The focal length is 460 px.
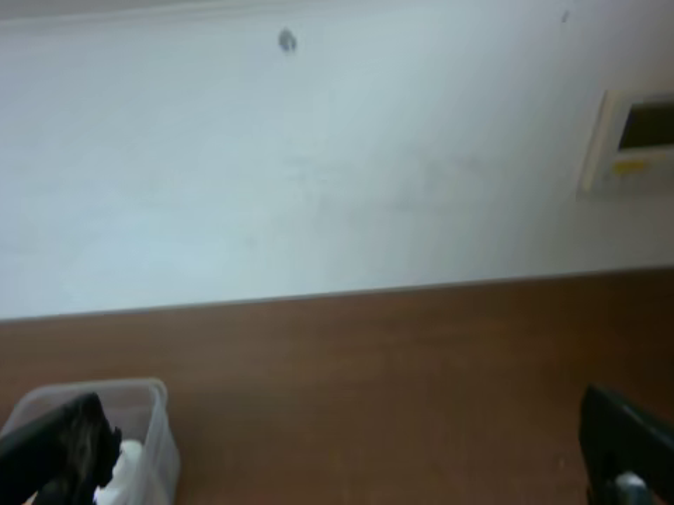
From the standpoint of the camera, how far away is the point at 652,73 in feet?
1.624

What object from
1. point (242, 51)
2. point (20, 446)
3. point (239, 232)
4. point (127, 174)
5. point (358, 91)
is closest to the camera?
point (20, 446)

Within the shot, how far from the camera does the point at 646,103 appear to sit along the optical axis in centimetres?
50.5

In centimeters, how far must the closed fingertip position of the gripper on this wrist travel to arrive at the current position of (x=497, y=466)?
40.7

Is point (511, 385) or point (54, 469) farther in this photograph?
point (511, 385)

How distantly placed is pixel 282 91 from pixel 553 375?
433 mm

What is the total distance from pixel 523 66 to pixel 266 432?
47.0 centimetres

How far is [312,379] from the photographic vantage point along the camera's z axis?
0.524 meters

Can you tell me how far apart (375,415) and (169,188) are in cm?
35.2

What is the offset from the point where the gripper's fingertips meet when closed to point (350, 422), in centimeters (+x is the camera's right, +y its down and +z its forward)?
(1.6, 14.4, 38.3)

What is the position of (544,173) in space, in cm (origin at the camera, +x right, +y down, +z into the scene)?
(25.1, -9.6, 55.8)

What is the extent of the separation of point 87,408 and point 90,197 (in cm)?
52.8

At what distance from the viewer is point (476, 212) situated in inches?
23.01

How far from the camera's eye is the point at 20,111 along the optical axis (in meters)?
0.476

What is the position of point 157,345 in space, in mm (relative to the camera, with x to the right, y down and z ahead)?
(-231, 120, 579)

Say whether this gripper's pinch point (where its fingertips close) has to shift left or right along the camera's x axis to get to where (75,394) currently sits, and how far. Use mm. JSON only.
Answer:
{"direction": "left", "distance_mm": 234}

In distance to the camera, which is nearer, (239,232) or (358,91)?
(358,91)

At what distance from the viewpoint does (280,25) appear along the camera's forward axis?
44.7cm

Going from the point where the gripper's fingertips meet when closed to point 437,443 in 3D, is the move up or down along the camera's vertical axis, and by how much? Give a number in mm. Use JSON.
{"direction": "down", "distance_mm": 155}

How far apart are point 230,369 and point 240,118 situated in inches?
11.48

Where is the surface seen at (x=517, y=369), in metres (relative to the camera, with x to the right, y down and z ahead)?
(0.205, 0.134, 0.524)

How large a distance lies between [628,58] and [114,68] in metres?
0.538

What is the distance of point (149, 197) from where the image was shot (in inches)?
21.42

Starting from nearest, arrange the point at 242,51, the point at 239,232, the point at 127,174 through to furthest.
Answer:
1. the point at 242,51
2. the point at 127,174
3. the point at 239,232

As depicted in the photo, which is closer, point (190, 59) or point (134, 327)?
point (190, 59)

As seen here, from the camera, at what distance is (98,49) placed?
448 mm

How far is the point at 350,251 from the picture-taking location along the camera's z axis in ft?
1.995
